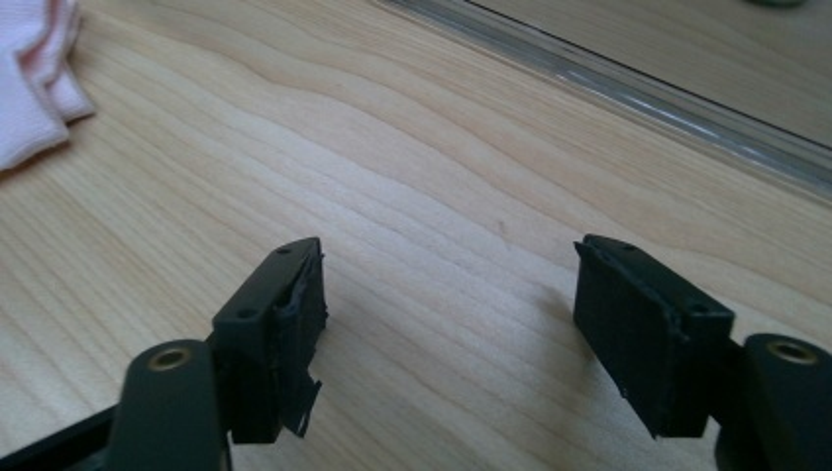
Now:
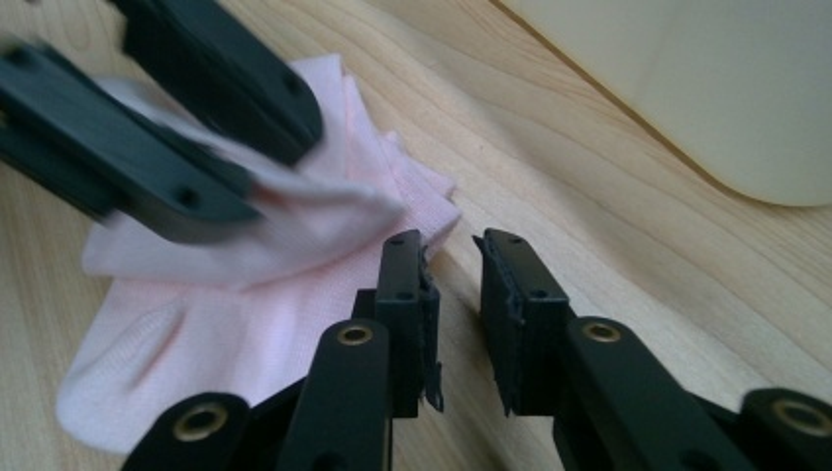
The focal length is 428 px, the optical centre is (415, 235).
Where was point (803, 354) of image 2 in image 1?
[270, 48]
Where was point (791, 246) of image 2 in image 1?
[280, 0]
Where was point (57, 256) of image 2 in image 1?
out of view
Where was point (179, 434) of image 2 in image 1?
on the gripper
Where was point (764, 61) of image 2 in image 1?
out of view
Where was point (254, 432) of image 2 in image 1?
on the gripper
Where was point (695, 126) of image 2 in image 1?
out of view
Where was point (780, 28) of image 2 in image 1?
out of view
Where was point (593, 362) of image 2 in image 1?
on the gripper
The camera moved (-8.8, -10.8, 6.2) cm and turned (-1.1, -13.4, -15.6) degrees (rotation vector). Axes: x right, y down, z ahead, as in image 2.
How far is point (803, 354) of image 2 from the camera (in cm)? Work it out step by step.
Match in image 1: (270, 48)
Lens distortion: small
Corrected for the turn = (270, 48) rotated by (1.1, 13.4, 15.6) degrees = (427, 27)
Disparity in x = 427 - 803 = -376 px
Pixels from centre = 427 - 415 = 12 px
Depth = (focal length * move right - pixels from centre * move ahead) / disparity = (428 * (-8.8) - 12 * 6.2) / (-376) = (-3766.4 - 74.4) / (-376) = -3840.8 / (-376) = 10.2 cm
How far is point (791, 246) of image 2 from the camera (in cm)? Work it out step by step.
Match in image 1: (280, 0)
Lens distortion: small
Corrected for the turn = (280, 0) rotated by (1.1, 13.4, 15.6) degrees = (449, -18)
Disparity in x = 449 - 791 = -342 px
Pixels from centre = 449 - 415 = 34 px
Depth = (focal length * move right - pixels from centre * move ahead) / disparity = (428 * (-8.8) - 34 * 6.2) / (-342) = (-3766.4 - 210.8) / (-342) = -3977.2 / (-342) = 11.6 cm
